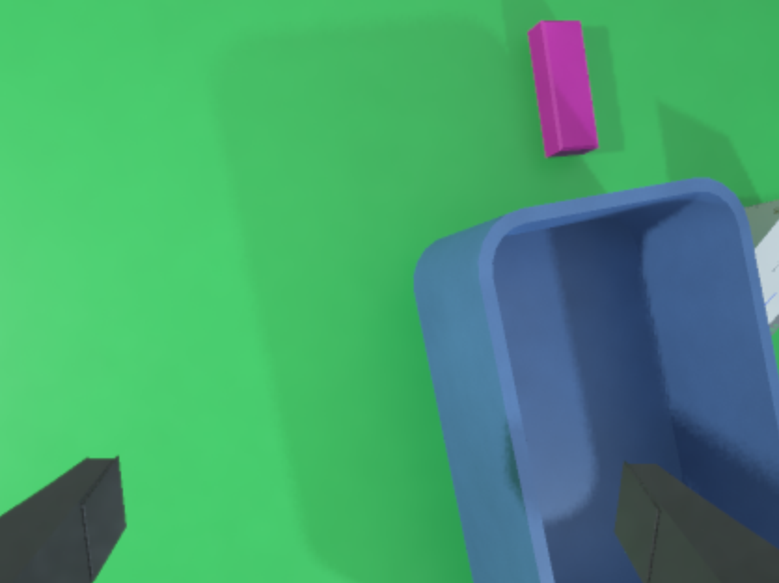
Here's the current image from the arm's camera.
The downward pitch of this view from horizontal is 72°.
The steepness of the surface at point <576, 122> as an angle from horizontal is 0°.
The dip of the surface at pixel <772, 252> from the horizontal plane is 36°.
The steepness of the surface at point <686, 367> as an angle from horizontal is 90°.
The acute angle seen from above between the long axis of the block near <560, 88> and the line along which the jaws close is 81°.
